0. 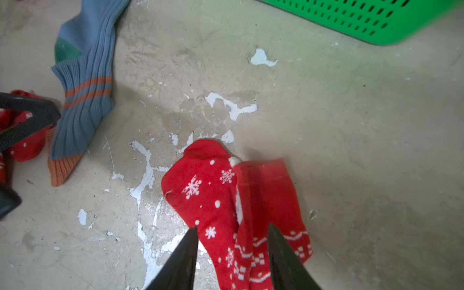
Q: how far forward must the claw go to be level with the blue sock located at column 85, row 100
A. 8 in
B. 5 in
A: B.
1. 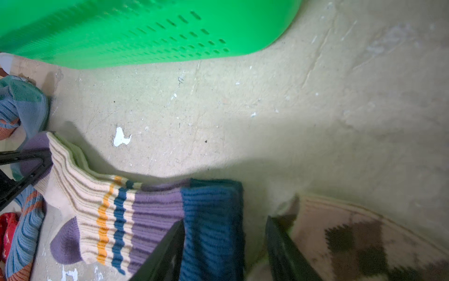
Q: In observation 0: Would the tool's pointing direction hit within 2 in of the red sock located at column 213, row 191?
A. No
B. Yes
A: B.
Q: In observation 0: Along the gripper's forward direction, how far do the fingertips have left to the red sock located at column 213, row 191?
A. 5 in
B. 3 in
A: B.
